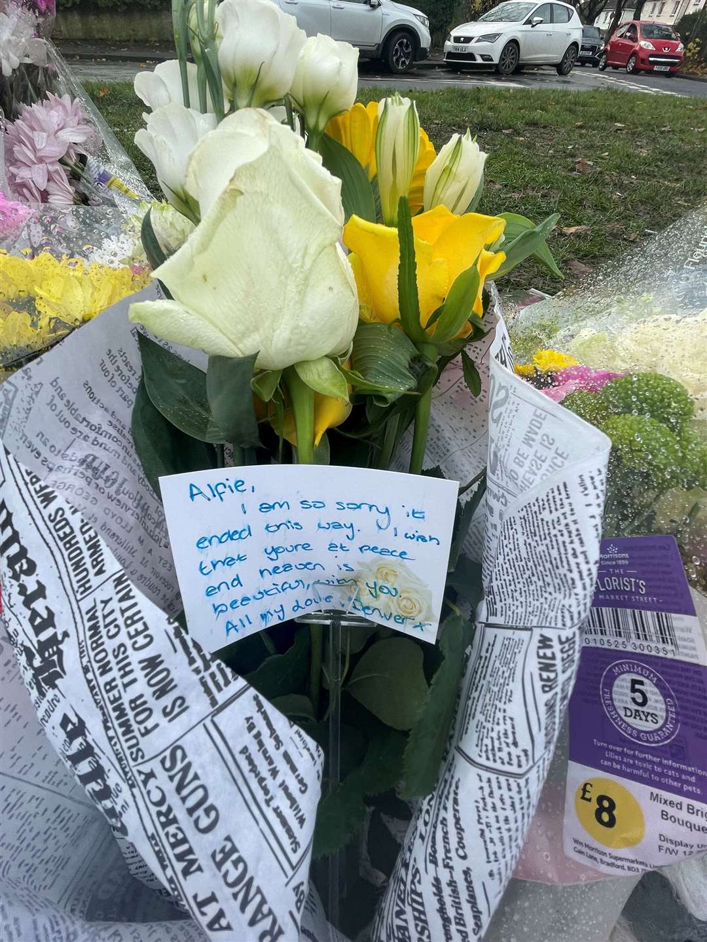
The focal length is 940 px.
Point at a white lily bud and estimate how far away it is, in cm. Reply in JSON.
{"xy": [396, 152], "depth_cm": 36.1}
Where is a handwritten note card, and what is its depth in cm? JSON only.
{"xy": [309, 546], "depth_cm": 34.2}
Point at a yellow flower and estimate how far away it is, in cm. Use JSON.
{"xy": [431, 254], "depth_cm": 33.0}
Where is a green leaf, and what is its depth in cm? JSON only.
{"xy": [435, 715], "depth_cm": 32.5}
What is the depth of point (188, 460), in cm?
39.3
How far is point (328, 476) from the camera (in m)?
0.320
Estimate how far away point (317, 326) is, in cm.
29.8
